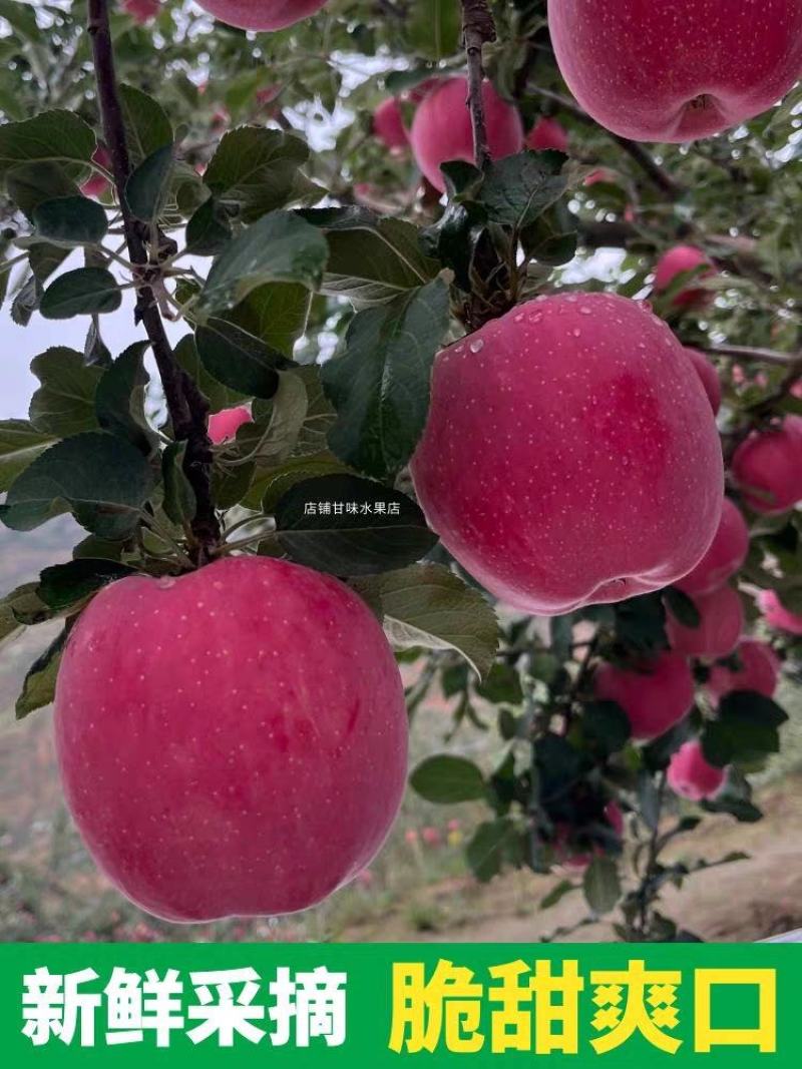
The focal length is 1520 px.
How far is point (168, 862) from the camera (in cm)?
37.3
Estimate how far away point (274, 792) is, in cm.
36.8
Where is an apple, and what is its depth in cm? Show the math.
Position in the image: (229, 736)
Edge pixels: (220, 560), (242, 913)
Apparent size = sqrt((242 - 220)**2 + (913 - 560)**2) = 354 px
Physical size ~ 8.8 cm
Distance from the camera = focal length * physical size / apparent size = 1520 * 8.8 / 354 = 37.8 cm
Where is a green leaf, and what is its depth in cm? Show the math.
Position in the image: (385, 379)
Edge pixels: (357, 468), (434, 281)
Apparent size = sqrt((434 - 357)**2 + (468 - 281)**2) = 202 px
Physical size ~ 4.9 cm
Distance from the camera = focal length * physical size / apparent size = 1520 * 4.9 / 202 = 36.9 cm
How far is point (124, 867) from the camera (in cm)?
37.9
